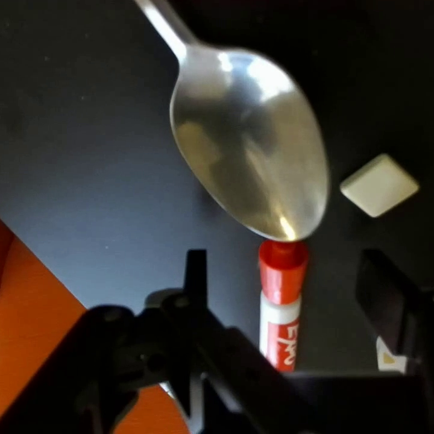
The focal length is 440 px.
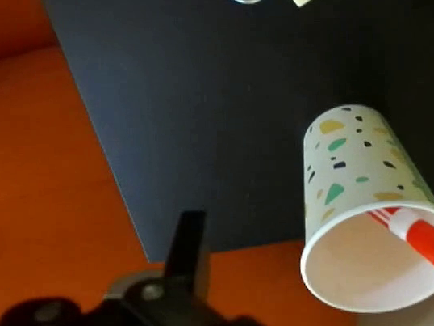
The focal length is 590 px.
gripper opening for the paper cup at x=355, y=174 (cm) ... 7.9
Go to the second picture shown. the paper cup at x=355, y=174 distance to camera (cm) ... 31.2
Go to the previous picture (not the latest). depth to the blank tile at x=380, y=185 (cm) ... 14.9
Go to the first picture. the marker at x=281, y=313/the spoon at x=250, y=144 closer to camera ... spoon
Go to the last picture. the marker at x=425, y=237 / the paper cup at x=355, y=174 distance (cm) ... 4.9
